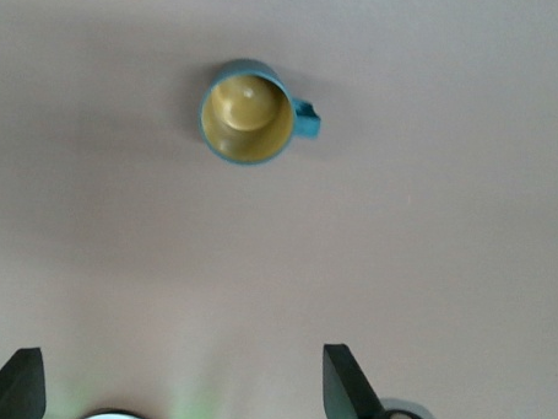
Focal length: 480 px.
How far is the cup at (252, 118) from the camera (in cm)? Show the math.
Real size ≈ 9.7 cm
Edge pixels: (219, 157), (283, 85)
Apparent size = √((283 - 219)² + (157 - 85)²) = 96 px
Depth = focal length × real size / apparent size = 480 × 9.7 / 96 = 48.5 cm
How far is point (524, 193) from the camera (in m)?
0.50
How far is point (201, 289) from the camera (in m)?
0.57
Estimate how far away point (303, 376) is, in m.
0.62
